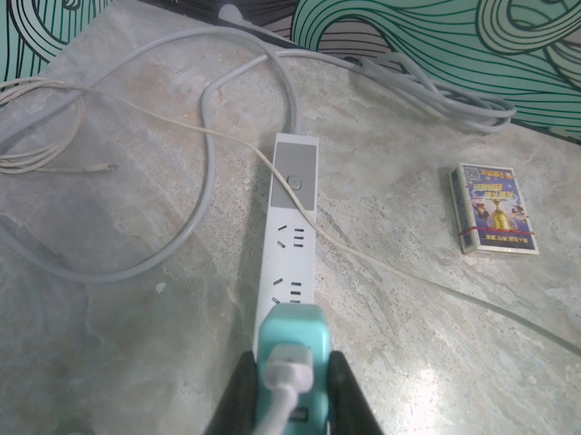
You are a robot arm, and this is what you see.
Comparing how far the spot at pixel (346, 75) and the spot at pixel (213, 316) are from the camera, the nearer is the spot at pixel (213, 316).
The estimated depth of the spot at pixel (464, 222) from the camera is 0.243 m.
Given the spot at pixel (495, 360) and the spot at pixel (532, 260), the farther one from the lens is the spot at pixel (532, 260).
The estimated depth of the spot at pixel (433, 324) from the camera is 0.216 m.
A string stretched from the spot at pixel (532, 260) to the spot at pixel (346, 75) would measure 0.281 m.
